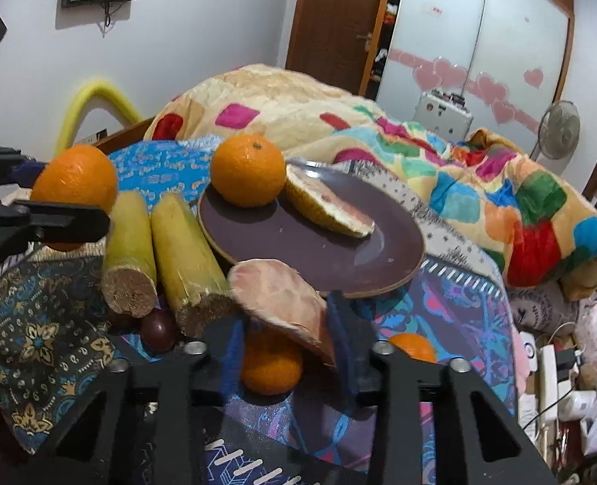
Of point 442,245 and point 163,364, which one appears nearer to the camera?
point 163,364

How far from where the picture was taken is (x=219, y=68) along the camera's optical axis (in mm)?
1573

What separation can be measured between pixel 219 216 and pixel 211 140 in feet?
1.06

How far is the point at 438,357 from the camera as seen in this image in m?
0.15

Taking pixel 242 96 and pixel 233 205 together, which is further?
pixel 242 96

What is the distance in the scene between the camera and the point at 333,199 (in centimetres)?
23.0

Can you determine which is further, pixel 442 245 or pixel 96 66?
pixel 96 66

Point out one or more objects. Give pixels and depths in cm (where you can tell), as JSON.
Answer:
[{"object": "pink pomelo peel slice", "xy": [285, 306], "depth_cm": 10.8}, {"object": "dark plum", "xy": [158, 329], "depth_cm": 11.9}, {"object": "pomelo wedge", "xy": [328, 208], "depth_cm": 21.4}, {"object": "power strip", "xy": [549, 370]}, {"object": "small tangerine", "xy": [270, 365], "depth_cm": 10.9}, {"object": "brown plate", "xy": [336, 259], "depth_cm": 19.9}]

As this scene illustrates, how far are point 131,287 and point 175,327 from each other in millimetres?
32

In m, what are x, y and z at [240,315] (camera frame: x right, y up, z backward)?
(-0.023, -0.029, -0.099)

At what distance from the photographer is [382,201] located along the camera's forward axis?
10.41 inches

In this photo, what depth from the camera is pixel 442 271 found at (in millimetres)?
221

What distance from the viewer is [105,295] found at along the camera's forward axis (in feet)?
0.35

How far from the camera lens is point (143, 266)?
0.12 metres

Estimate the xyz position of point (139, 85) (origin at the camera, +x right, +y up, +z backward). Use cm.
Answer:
(-83.5, 83.6, -102.5)

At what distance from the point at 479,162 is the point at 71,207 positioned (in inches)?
40.66

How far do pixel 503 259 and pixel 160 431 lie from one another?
55.4cm

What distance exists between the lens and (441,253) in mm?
236
